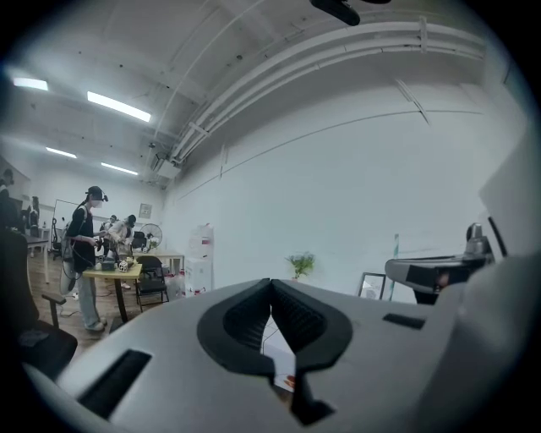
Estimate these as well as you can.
lens-to-point (x=161, y=195) distance: 4.51 meters.
measured depth of point (x=325, y=283): 0.85 meters.
point (x=177, y=254) depth value: 2.42 meters.
point (x=158, y=148) distance from viewpoint: 2.50 meters.
distance point (x=325, y=283) to point (x=177, y=254): 2.97 meters.
point (x=194, y=173) z-depth: 2.72 meters.
range to point (x=155, y=166): 2.70 meters.
